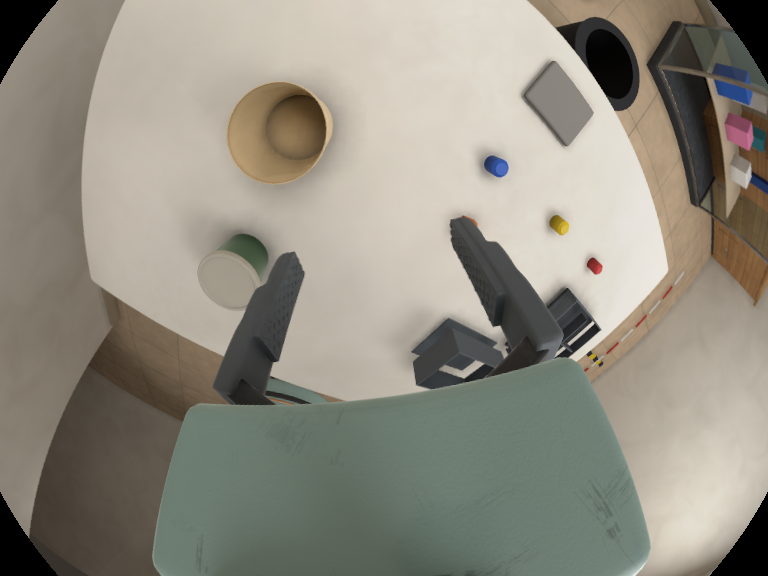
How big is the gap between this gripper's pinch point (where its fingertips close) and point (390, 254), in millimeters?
243

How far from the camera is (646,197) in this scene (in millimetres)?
303

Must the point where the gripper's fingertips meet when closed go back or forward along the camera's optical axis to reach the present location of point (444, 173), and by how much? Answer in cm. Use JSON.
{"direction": "forward", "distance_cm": 17.0}

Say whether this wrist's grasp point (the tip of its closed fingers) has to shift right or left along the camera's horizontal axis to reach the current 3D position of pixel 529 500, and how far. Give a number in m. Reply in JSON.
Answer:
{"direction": "right", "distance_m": 0.025}

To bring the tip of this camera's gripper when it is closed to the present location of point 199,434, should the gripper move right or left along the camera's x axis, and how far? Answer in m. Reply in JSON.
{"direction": "left", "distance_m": 0.033}

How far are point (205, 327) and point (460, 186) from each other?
21.09 inches

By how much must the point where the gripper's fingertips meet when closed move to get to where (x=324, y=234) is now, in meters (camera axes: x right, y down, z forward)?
(-0.076, -0.052, 0.216)

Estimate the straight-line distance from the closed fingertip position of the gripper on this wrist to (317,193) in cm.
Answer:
22.0

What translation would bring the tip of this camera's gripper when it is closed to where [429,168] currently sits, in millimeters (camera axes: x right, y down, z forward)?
(62, -127, 166)

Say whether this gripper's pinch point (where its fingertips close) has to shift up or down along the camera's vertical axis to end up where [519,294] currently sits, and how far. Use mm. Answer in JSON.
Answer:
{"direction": "down", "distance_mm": 23}

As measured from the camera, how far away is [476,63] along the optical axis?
0.699ft

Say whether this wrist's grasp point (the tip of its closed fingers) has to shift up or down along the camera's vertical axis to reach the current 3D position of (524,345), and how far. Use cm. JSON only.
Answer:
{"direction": "down", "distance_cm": 3.7}

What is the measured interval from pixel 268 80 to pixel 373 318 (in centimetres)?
39.3

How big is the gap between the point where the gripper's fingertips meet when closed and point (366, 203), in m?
0.211

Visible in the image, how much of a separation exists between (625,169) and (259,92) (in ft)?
1.756

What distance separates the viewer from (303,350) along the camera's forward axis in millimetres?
499

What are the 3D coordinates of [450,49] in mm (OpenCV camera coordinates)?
(76, -272, 204)

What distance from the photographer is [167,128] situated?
22.4cm

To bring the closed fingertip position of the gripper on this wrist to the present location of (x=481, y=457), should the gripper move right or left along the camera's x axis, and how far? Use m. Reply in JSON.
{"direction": "right", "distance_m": 0.019}

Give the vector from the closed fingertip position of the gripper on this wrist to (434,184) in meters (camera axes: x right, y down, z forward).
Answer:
(0.070, -0.111, 0.179)
